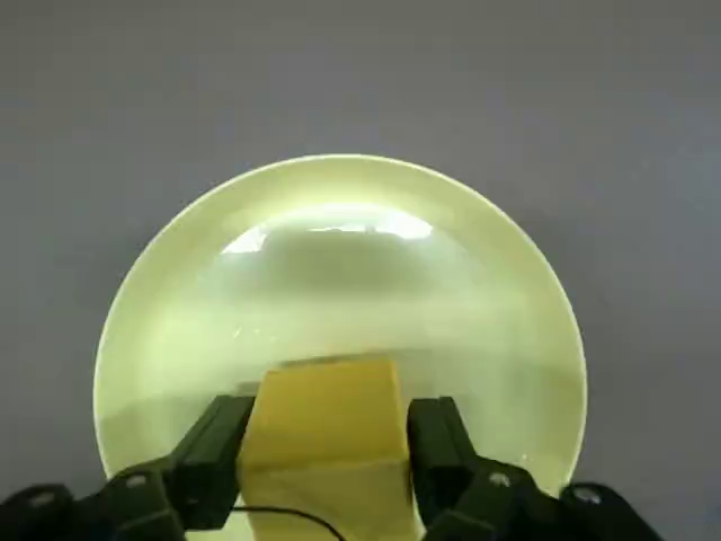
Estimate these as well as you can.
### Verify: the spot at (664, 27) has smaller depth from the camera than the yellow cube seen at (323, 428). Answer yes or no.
No.

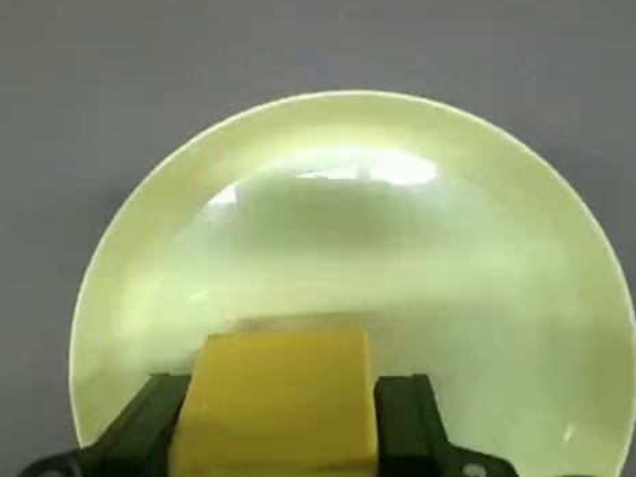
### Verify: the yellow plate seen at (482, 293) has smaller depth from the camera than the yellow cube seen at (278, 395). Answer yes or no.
No.

